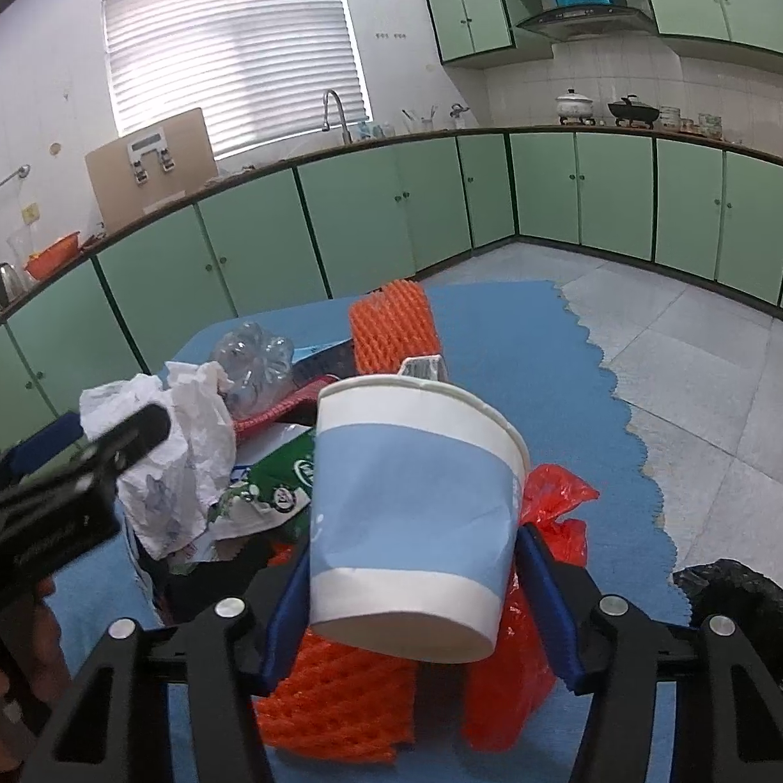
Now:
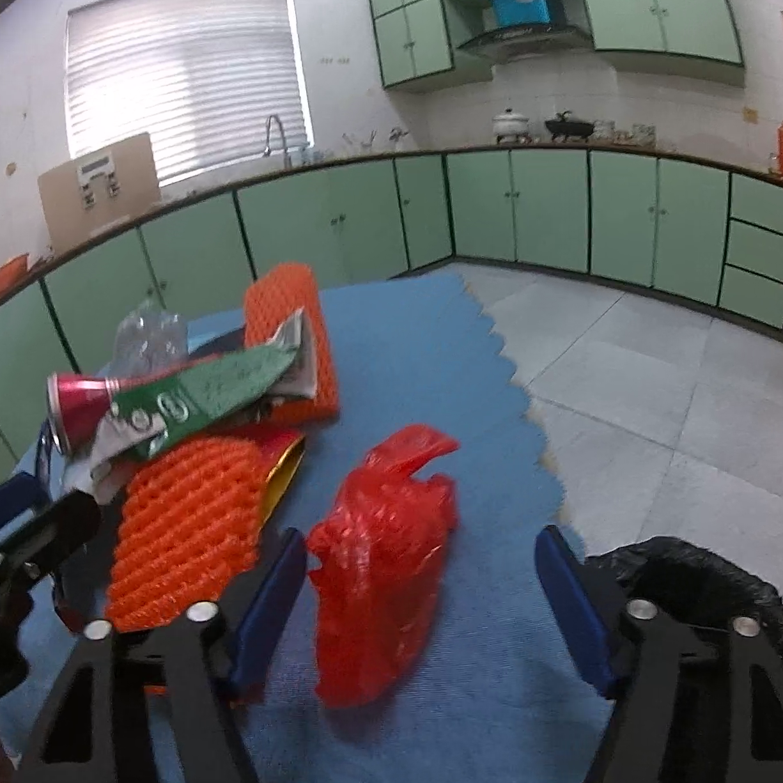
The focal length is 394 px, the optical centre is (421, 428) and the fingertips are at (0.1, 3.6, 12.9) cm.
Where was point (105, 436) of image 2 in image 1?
[240, 513]
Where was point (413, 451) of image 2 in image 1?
[555, 499]
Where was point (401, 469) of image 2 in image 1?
[544, 517]
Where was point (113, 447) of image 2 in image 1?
[252, 526]
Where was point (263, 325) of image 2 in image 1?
[377, 348]
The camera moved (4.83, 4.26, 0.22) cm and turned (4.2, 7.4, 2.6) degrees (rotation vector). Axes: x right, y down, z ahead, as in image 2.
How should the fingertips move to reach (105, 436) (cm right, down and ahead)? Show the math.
Match in image 1: (240, 513)
Lens distortion: large, but it has little effect on this depth
Without the rotation = (240, 513) rotated by (-4.2, -7.4, -2.6) degrees = (175, 561)
Shift in y = 561 - 436 = 125 px
Pixels from centre = 561 - 428 = 133 px
Depth = (focal length · move down - pixels from centre · move ahead) / shift = (394 · 4.26 - 133 · 0.22) / 125 = (1678.44 - 29.26) / 125 = 1649.18 / 125 = 13.2 cm
Right of the camera ≈ -14.0 cm
Down from the camera ≈ 0.3 cm
From the fingertips = (right, down, depth) - fingertips = (-14.0, 0.3, 13.2) - (0.1, 3.6, 12.9) = (-14.1, -3.3, 0.3) cm
Between the fingers? no
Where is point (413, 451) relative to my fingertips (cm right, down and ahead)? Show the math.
Match in image 1: (555, 499)
Lens distortion: too large to triangulate
Depth by eye ≈ 16.0 cm
Right of the camera = (x - centre x) · depth / focal length = (413 - 421) · 16.0 / 394 = -0.3 cm
Down from the camera = (y - centre y) · depth / focal length = (451 - 428) · 16.0 / 394 = 0.9 cm
From the fingertips = (right, down, depth) - fingertips = (-0.3, 0.9, 16.0) - (0.1, 3.6, 12.9) = (-0.4, -2.7, 3.1) cm
Between the fingers? no
